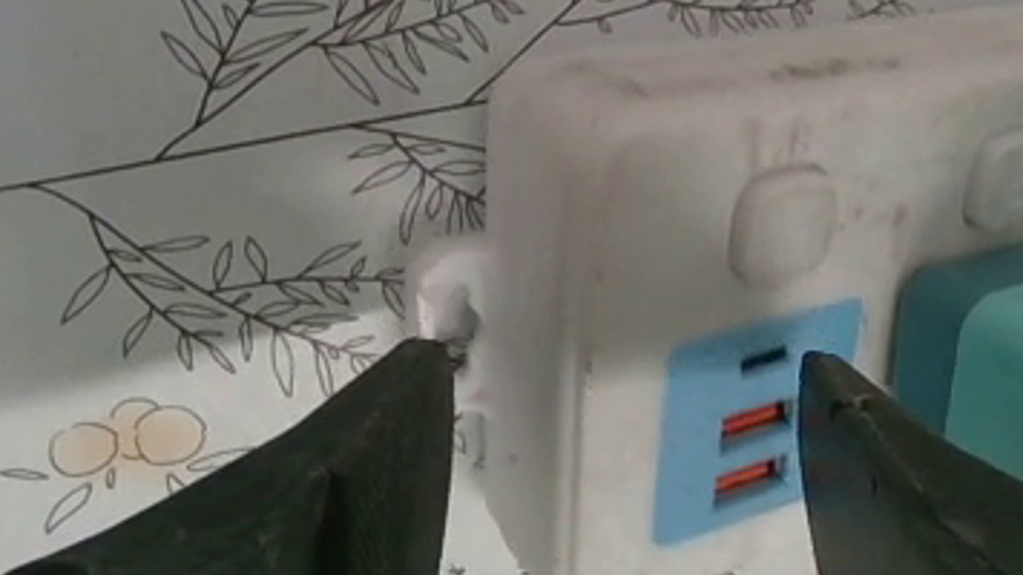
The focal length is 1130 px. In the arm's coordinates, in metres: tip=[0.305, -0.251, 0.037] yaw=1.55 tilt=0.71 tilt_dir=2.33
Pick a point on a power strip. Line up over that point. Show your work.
Power strip: pixel (716, 211)
Going straight down, the gripper lands at: (621, 368)
Gap right in the picture ~ 0.010 m
Gap up in the picture ~ 0.023 m
Picture right, in the arm's axes = (cos(yaw), sin(yaw)) = (cos(1.55), sin(1.55)) = (0.021, 1.000)
Picture up, in the arm's axes = (-sin(yaw), cos(yaw)) = (-1.000, 0.021)
Move = gap right * picture right + gap up * picture up = 0.010 * (0.021, 1.000) + 0.023 * (-1.000, 0.021) = (-0.023, 0.010) m
Target = tip + move = (0.305, -0.251) + (-0.023, 0.010) = (0.282, -0.241) m
Distance to move = sqrt((-0.023)**2 + 0.010**2) = 0.025 m
Lined up before the move (within 0.02 m)? 0.025 >= 0.02, so no
